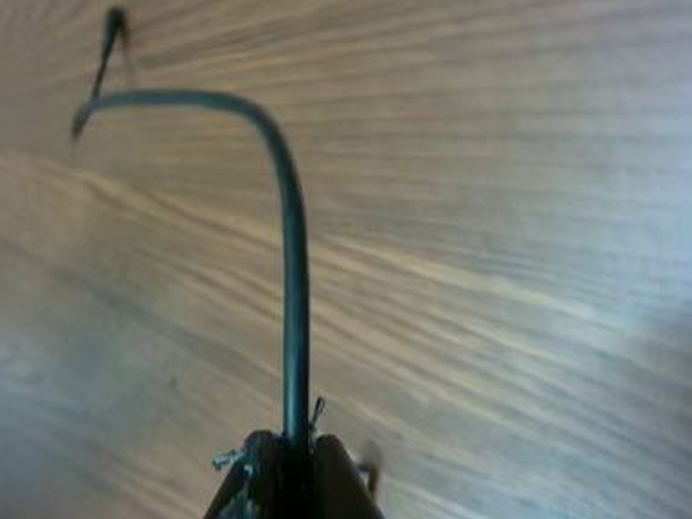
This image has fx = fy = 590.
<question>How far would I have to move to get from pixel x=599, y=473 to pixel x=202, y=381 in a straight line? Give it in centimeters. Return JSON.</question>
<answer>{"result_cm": 20.3}</answer>
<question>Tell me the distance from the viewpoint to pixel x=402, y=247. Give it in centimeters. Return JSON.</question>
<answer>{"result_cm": 24.1}</answer>
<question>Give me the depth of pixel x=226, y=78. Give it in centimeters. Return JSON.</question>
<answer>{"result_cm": 30.5}</answer>
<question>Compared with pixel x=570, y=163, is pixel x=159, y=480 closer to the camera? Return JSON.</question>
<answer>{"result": false}</answer>
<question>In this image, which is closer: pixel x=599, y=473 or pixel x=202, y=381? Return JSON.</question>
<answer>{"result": "pixel x=599, y=473"}</answer>
